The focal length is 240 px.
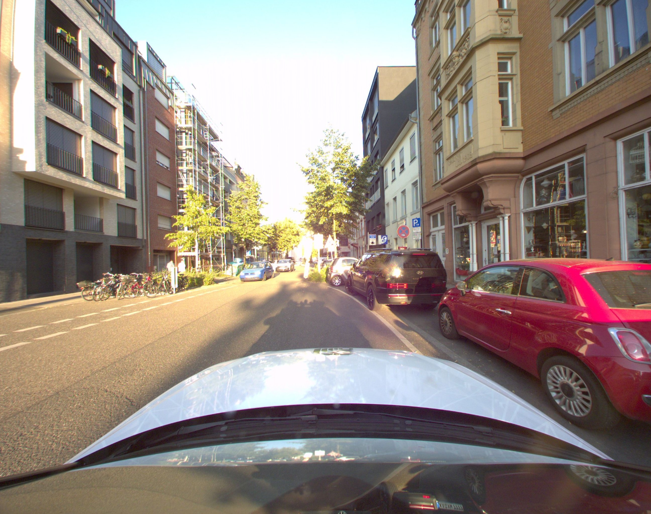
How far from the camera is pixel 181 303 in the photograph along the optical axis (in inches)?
357

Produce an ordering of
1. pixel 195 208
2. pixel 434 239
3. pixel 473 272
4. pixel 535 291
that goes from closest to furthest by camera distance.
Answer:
pixel 535 291, pixel 473 272, pixel 434 239, pixel 195 208

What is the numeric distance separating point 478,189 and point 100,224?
21.0 meters

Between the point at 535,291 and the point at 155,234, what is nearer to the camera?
the point at 535,291

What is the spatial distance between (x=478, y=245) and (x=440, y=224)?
13.4 feet

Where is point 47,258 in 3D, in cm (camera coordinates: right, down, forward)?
(-1484, 18, 1277)

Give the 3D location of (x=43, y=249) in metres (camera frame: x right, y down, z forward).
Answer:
(-14.80, -0.31, 12.57)

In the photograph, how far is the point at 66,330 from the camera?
234 inches

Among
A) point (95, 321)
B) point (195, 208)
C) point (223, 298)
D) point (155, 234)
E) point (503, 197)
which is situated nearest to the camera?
point (95, 321)

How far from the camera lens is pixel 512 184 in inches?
313

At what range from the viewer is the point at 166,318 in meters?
6.61

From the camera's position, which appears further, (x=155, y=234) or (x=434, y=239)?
(x=155, y=234)

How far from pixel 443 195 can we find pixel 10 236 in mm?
20064

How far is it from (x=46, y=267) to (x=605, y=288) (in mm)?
20426

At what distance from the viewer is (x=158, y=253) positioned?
2161 cm

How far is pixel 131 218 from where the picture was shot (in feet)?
59.1

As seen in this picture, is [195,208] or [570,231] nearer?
[570,231]

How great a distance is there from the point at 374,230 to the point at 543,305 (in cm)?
2629

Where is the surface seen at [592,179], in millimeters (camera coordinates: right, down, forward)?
(6172, -1777, 5723)

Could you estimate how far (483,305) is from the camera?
11.4 feet

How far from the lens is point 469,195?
9575mm

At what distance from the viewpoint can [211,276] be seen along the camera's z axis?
1580 cm

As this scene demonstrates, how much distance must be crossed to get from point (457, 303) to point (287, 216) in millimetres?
71126
